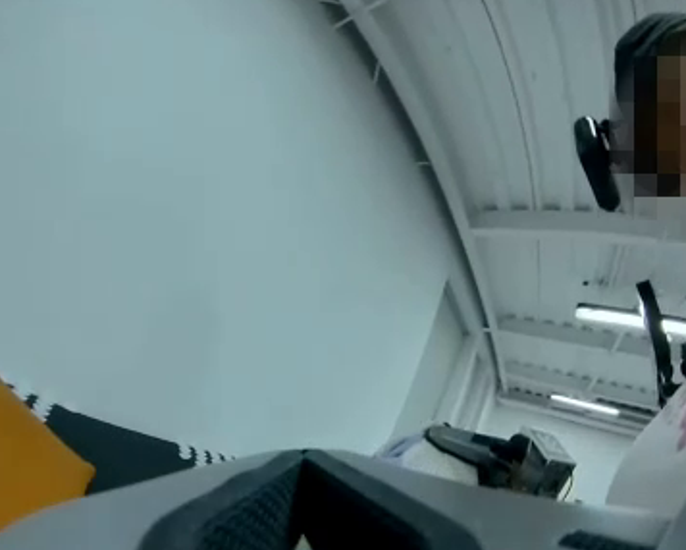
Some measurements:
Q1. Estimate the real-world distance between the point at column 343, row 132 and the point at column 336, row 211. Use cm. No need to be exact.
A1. 36

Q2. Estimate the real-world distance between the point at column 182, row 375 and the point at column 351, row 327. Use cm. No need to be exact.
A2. 78

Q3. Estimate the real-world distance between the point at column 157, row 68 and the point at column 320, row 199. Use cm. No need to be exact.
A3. 71

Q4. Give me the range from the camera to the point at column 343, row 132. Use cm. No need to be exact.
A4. 123

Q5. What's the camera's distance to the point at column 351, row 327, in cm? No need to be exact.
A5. 131

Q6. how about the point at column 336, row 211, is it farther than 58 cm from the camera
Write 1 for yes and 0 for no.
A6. 1

